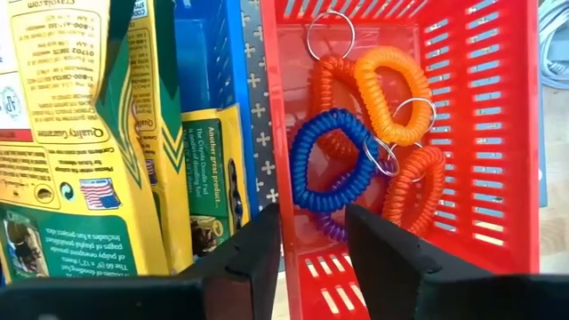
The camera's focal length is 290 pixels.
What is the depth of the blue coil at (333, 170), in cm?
15.7
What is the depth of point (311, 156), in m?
0.172
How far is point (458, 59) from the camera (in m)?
0.166
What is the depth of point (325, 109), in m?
0.165
